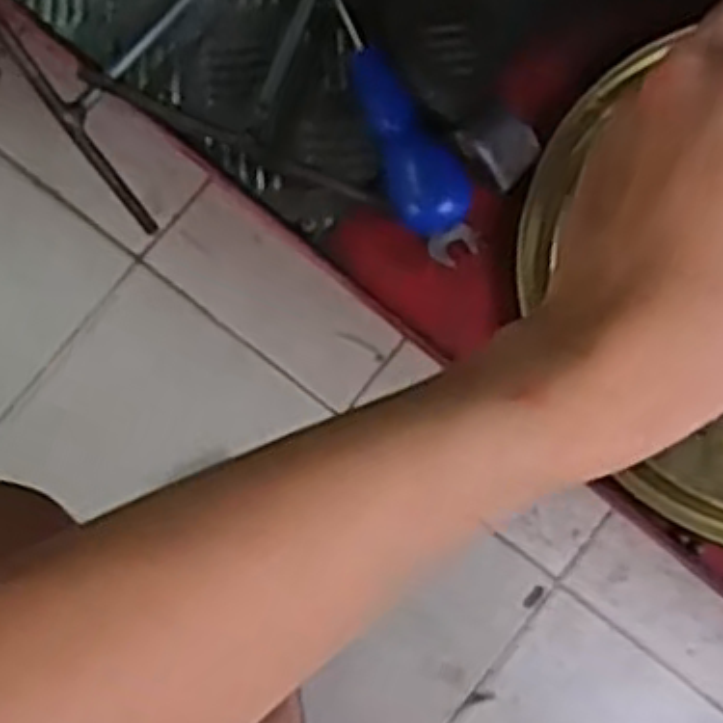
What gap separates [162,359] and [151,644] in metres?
0.683

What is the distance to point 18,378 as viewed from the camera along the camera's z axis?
91.2 centimetres

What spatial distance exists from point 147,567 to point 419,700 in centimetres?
59.6

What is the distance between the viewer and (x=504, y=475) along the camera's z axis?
0.966ft

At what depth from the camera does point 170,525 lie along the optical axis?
281 mm

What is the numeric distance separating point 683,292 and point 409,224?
264mm

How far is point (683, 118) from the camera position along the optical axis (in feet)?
1.022

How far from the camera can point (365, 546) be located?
11.20 inches

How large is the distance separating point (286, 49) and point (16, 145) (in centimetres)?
43.0

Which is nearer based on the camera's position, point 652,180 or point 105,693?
point 105,693

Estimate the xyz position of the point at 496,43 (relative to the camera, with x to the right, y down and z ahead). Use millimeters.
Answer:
(70, -162, 624)

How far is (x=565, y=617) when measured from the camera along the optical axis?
825 mm

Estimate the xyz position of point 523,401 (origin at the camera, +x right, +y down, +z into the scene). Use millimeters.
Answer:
(41, 10, 295)

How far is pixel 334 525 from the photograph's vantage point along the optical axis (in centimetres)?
28.2

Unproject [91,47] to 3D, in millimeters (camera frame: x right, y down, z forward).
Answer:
(-133, -154, 607)

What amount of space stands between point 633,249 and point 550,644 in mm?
568

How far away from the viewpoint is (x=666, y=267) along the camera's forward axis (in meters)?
0.305

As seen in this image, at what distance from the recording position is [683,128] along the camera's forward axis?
1.020ft

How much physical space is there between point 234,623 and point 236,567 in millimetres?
13
